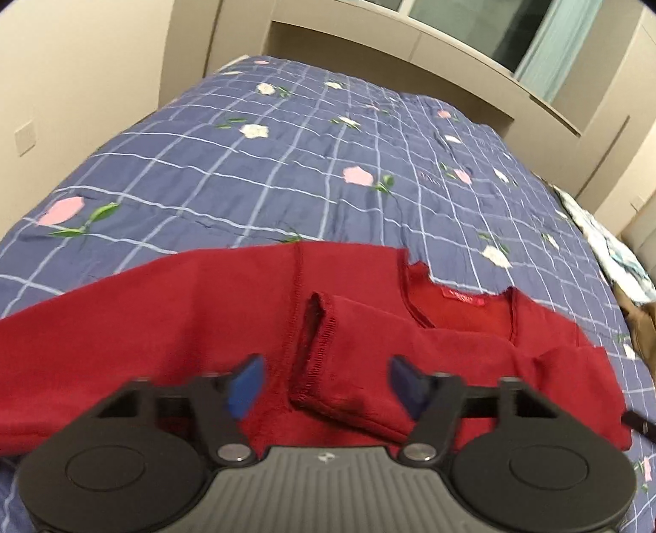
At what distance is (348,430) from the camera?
6.65 inches

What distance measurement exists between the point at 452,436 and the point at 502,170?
83.4 centimetres

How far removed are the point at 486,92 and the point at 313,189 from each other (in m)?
1.503

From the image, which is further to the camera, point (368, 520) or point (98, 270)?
point (98, 270)

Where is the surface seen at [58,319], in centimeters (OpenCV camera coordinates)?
(-16.9, 3.0, 14.2)

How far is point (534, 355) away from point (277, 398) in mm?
260

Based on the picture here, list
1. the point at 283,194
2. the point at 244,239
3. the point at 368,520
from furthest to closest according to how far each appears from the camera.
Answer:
the point at 283,194 → the point at 244,239 → the point at 368,520

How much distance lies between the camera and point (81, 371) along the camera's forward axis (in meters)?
0.129

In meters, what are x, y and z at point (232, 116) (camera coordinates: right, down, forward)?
(-0.148, -0.235, 0.438)

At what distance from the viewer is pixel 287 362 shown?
18.9 centimetres

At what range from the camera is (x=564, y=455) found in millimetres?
45

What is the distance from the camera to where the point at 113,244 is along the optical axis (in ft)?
0.684

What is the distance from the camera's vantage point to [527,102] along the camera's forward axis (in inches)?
50.59

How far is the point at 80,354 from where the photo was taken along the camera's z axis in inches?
5.31

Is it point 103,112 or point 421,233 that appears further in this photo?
point 103,112

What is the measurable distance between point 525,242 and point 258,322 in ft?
1.509

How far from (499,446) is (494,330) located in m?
0.265

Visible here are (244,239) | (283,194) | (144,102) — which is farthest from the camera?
(144,102)

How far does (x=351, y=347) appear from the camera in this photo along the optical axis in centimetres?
19.6

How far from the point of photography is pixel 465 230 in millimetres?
416

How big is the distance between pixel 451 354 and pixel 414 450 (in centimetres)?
18.0

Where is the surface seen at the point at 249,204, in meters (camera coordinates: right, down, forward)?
(-0.076, -0.060, 0.298)

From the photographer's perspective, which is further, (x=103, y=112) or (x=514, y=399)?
(x=103, y=112)
